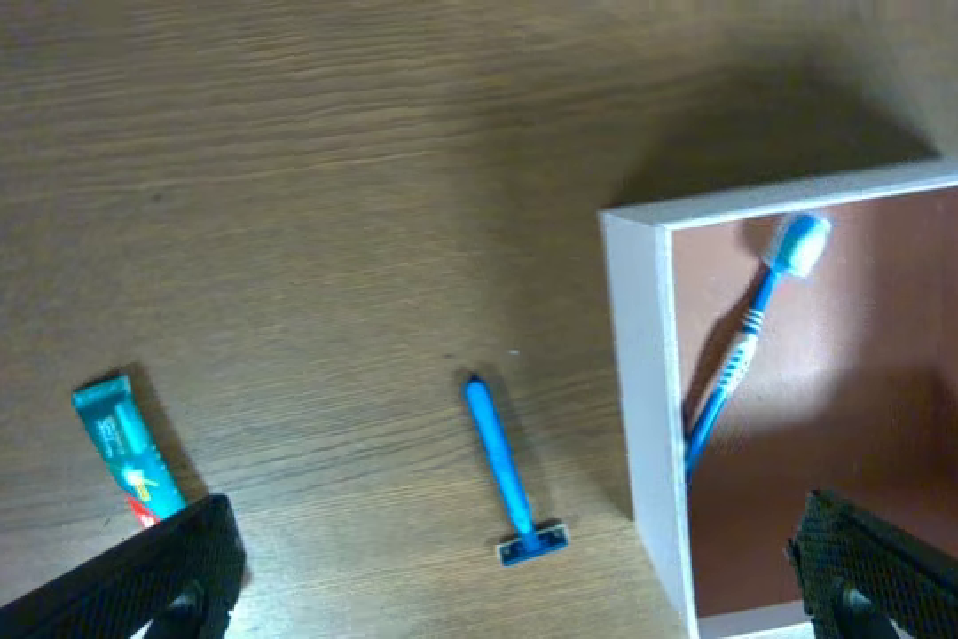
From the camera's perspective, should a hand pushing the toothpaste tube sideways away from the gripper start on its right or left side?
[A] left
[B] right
[B]
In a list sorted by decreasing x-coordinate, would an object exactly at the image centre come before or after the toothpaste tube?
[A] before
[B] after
[A]
